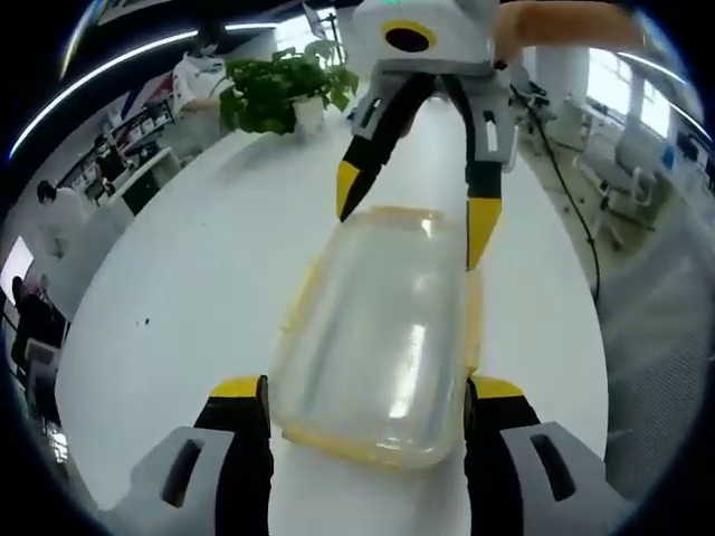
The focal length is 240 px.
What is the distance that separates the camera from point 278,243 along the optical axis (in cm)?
29.8

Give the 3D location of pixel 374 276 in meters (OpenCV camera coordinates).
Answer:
(0.010, 0.008, 0.242)

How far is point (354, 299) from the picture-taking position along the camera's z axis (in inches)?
9.03

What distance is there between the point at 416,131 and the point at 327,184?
0.30 meters

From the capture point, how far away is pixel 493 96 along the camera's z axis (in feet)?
0.32

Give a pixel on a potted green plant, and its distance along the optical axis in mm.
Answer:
[280,95], 415 mm

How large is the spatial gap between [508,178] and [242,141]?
88.7 centimetres

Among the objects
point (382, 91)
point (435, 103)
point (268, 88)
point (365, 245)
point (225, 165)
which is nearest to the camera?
point (382, 91)

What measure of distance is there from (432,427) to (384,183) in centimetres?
32.7

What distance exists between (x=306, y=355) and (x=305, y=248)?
13.4 cm

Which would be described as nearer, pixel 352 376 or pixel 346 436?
pixel 346 436

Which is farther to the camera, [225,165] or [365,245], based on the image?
[225,165]

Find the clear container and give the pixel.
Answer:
[380, 323]

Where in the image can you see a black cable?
(571,200)

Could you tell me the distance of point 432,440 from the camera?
0.469 feet

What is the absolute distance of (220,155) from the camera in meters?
0.68

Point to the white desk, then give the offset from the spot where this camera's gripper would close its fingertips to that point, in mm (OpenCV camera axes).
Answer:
[190,280], offset (-255, -32, 158)

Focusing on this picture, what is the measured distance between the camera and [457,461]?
0.13 meters

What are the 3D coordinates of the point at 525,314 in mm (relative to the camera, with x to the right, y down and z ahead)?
(157, 45, 189)

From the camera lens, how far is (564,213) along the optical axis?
1.30 m

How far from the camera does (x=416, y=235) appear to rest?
264mm
